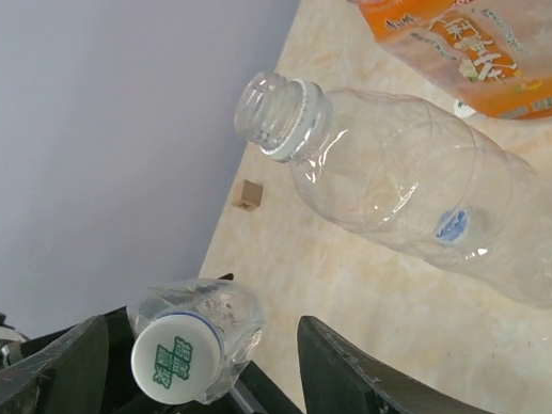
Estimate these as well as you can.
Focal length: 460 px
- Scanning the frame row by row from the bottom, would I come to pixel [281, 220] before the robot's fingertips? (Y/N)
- N
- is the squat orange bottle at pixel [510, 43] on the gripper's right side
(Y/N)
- Y
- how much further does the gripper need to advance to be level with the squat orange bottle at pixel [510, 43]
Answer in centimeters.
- 16.6 cm
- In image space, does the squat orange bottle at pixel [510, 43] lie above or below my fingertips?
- above
